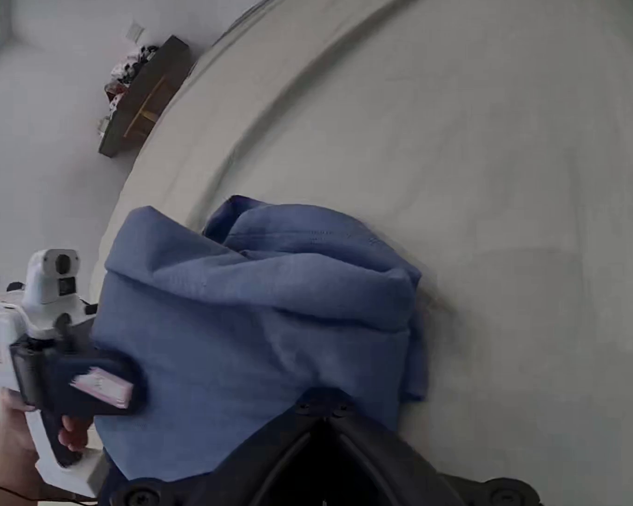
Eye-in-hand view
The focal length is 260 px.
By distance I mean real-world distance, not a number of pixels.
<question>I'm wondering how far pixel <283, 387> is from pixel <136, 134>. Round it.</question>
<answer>It's about 175cm.</answer>
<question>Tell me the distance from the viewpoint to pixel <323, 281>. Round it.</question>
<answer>Around 9cm.</answer>
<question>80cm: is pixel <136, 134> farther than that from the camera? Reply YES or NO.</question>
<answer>YES</answer>
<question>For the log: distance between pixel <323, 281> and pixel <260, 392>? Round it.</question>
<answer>Straight line: 6cm.</answer>
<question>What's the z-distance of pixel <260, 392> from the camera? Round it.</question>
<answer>About 10cm.</answer>
